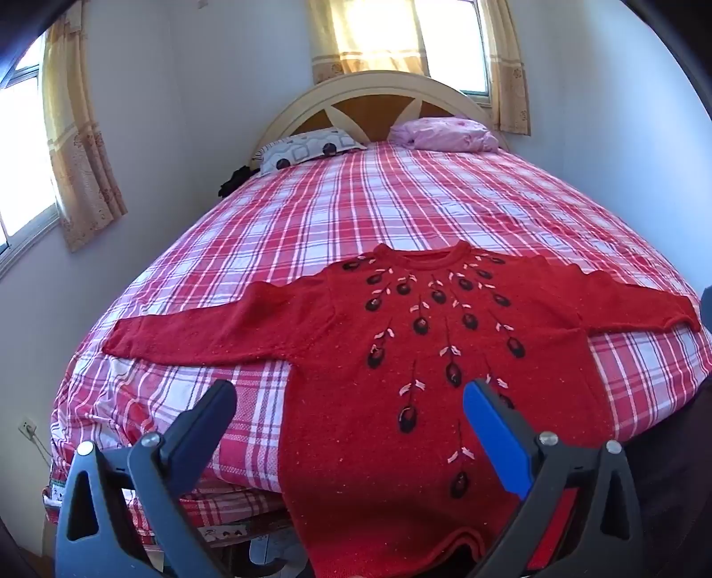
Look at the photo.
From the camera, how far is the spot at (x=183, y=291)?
Roughly 18.8 in.
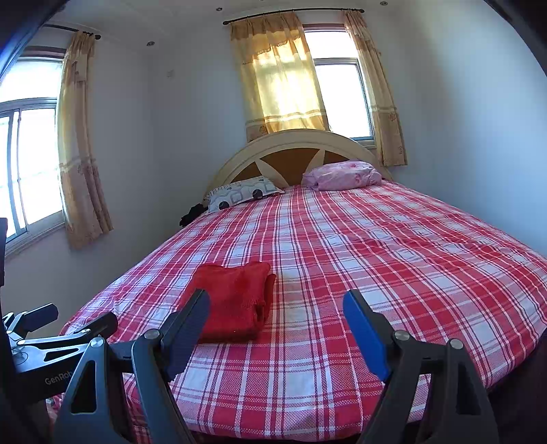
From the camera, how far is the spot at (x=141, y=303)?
Roughly 19.2 in.
